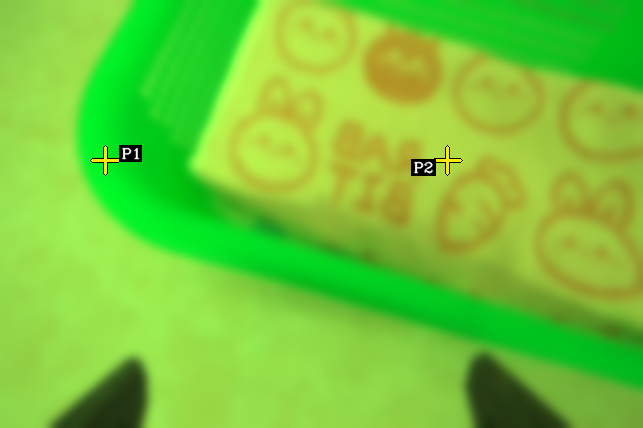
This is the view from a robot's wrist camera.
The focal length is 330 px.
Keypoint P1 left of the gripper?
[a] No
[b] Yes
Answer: b
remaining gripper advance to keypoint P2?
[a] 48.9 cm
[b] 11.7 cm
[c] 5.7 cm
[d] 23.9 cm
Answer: b
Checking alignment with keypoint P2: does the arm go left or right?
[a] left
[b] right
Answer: b
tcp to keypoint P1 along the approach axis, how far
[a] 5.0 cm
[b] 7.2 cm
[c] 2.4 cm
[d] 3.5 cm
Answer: b
